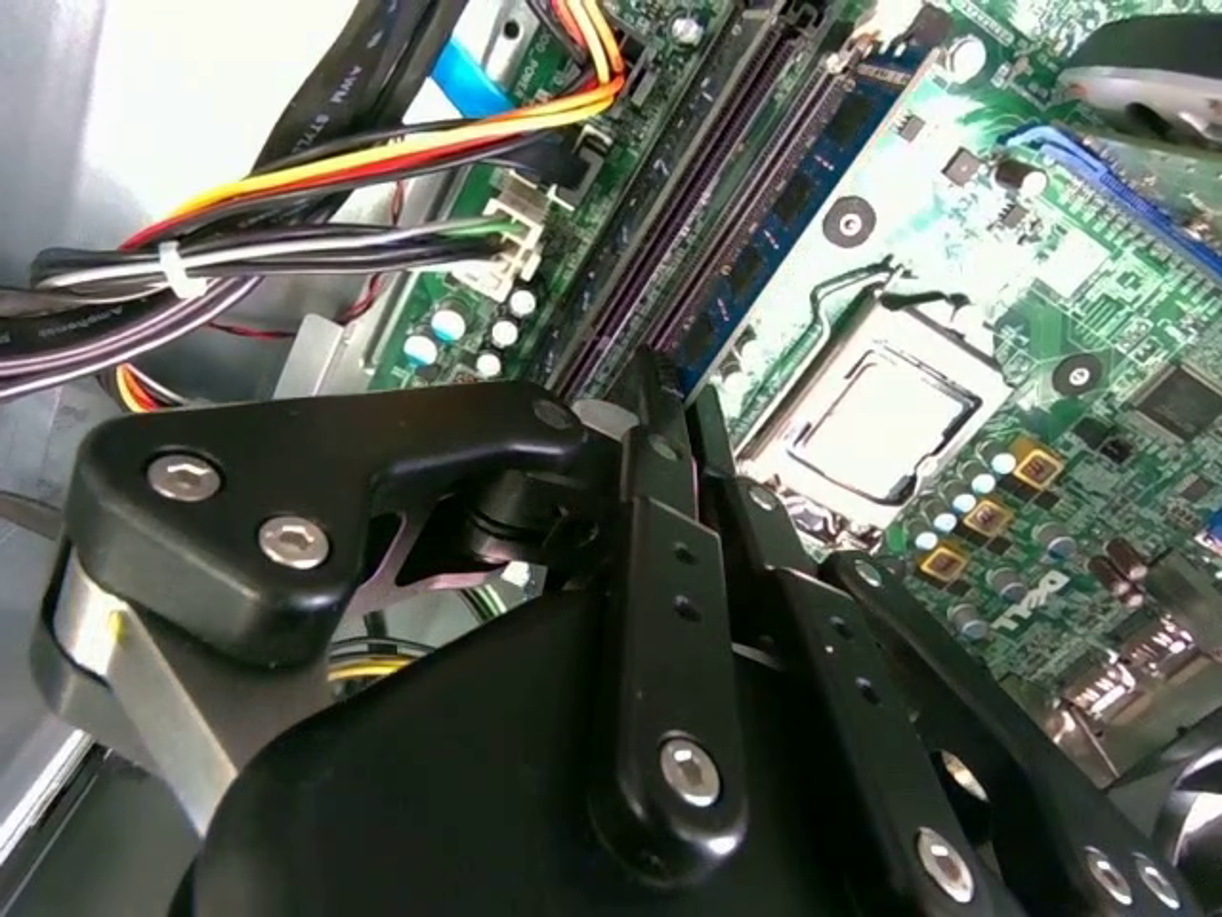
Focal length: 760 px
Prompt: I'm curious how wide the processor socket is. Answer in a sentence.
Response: The processor socket is roughly 5.4 cm across.

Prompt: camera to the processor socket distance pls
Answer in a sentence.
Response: The processor socket has a depth from the camera of 19.1 cm.

